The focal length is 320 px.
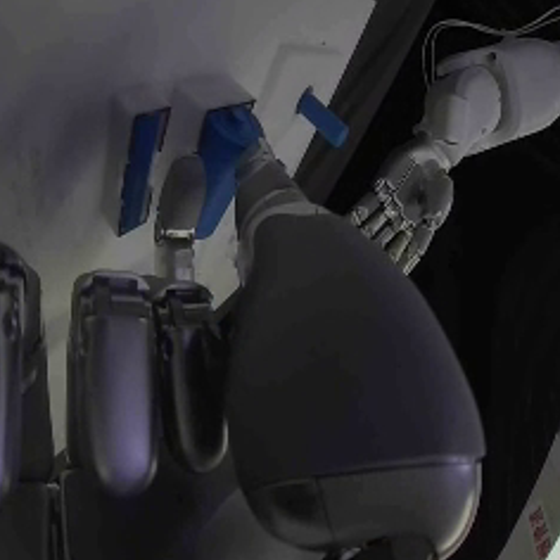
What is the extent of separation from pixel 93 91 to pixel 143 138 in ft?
0.08

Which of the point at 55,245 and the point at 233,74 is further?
the point at 233,74

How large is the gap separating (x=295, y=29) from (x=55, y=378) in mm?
237

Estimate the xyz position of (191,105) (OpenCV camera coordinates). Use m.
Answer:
(-0.037, -0.060, 0.125)

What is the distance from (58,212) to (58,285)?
4.1cm

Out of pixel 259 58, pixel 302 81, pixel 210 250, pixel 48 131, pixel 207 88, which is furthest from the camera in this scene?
pixel 210 250

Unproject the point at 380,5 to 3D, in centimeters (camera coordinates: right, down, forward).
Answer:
(12.0, -23.4, 29.3)

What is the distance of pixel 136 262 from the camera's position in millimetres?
189

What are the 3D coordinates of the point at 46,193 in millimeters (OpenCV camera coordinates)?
(-89, -26, 98)

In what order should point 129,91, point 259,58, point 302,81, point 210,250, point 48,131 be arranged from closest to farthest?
point 48,131 < point 129,91 < point 259,58 < point 302,81 < point 210,250

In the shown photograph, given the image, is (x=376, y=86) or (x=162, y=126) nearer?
(x=162, y=126)

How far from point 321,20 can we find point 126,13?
165mm

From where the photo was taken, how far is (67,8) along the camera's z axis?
0.07 metres

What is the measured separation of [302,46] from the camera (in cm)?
20.1

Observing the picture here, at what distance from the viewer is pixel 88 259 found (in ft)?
0.48

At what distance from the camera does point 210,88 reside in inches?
5.38

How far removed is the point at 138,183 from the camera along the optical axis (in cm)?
12.9

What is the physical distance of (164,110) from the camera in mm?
113

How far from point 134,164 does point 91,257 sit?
2.19 inches

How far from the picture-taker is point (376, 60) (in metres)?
0.41

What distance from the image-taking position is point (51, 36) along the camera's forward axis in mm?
67

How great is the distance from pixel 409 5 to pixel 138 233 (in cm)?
47.1
